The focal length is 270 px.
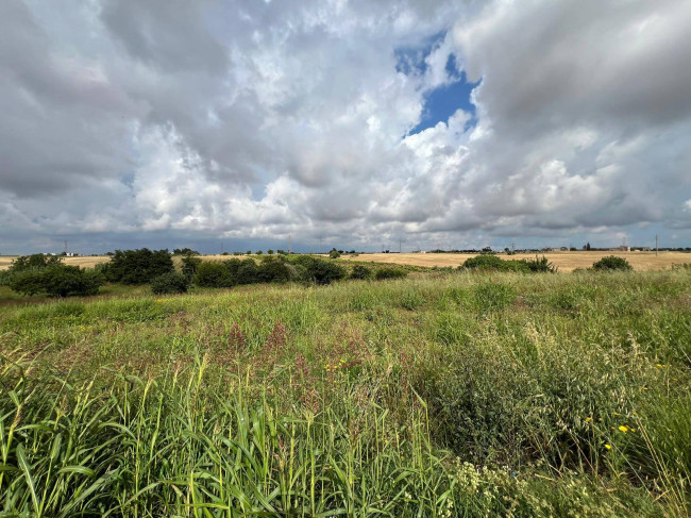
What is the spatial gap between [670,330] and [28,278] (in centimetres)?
4090

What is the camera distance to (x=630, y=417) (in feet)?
7.52

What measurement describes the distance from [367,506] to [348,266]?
5516cm

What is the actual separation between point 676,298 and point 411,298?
7.03 metres

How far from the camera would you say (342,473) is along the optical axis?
154 cm

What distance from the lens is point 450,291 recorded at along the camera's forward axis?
1073 centimetres

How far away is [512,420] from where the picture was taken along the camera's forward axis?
253 centimetres

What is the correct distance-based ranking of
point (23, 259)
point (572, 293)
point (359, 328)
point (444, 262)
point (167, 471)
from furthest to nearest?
point (444, 262) → point (23, 259) → point (572, 293) → point (359, 328) → point (167, 471)

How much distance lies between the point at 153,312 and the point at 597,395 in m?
13.8

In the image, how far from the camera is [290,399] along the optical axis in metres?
2.13

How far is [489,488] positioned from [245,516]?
1640 millimetres

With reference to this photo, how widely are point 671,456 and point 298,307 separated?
329 inches

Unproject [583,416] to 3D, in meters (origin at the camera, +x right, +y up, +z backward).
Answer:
(2.20, -1.45, -2.53)

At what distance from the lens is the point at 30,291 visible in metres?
24.8

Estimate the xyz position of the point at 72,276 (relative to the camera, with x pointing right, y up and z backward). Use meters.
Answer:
(-26.55, -1.66, -26.64)

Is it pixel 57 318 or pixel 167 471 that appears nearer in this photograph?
pixel 167 471

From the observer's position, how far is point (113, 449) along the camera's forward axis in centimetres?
190

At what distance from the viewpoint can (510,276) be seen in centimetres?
1415

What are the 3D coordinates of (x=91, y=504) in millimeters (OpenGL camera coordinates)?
(-1465, -1419, -1581)

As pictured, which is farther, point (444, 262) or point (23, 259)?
point (444, 262)

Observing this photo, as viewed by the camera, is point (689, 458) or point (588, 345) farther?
point (588, 345)

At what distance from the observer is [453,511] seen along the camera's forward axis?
182 centimetres

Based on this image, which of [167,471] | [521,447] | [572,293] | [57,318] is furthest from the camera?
[57,318]
